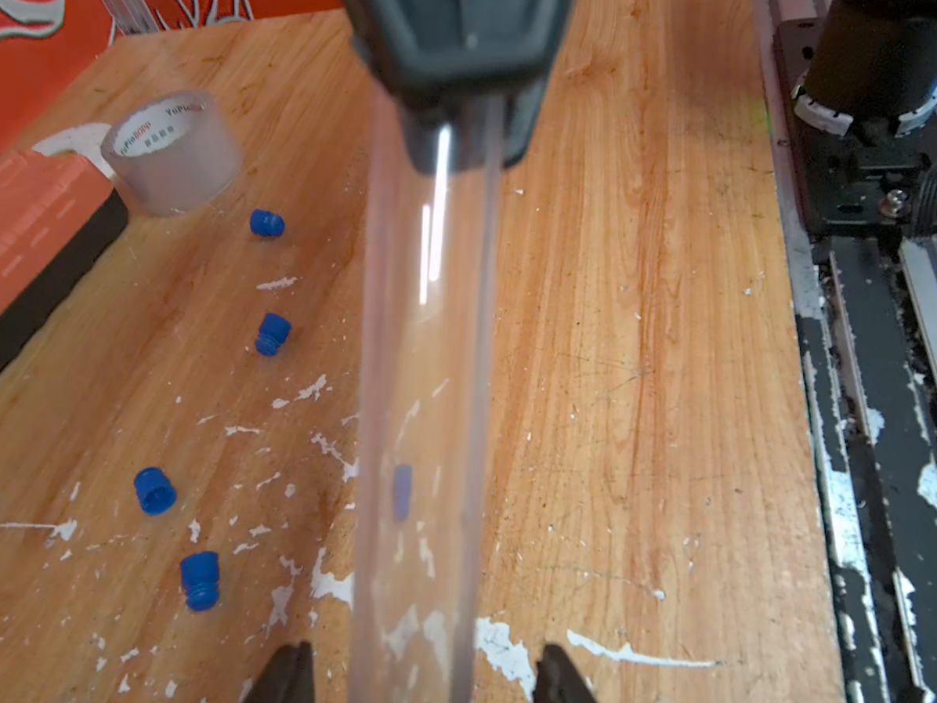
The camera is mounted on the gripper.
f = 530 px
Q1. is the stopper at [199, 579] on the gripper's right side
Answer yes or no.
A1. no

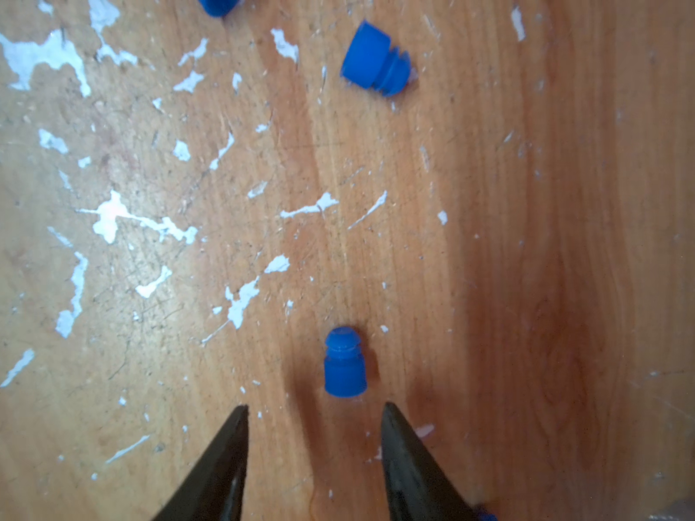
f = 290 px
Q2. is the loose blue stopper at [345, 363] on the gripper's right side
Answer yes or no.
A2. yes

